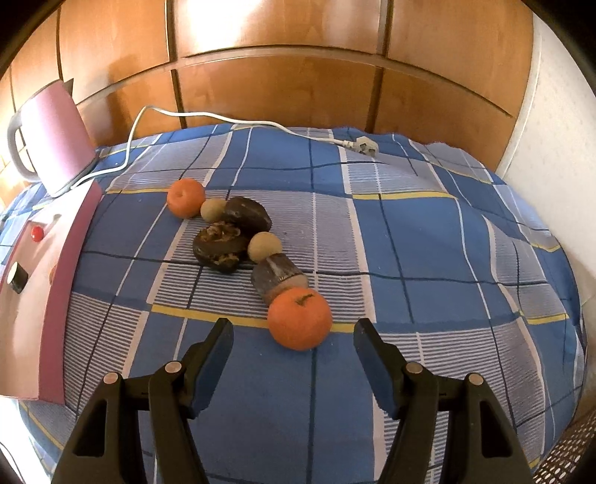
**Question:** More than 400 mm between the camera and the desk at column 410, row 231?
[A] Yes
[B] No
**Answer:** B

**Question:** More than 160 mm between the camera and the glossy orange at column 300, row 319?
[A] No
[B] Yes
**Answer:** A

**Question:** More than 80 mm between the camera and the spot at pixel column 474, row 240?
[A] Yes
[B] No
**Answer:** A

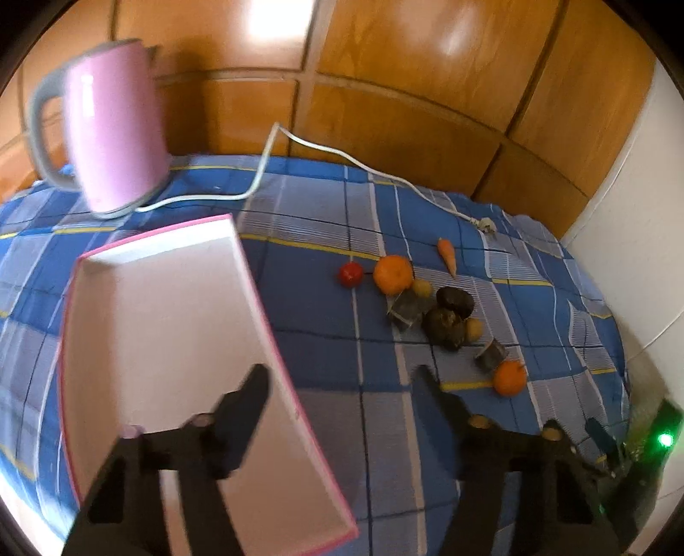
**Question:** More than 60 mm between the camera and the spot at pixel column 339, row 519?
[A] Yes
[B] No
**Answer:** A

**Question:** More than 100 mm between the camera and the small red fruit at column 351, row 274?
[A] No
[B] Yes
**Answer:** B

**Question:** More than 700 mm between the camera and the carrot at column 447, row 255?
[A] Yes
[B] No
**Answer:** B

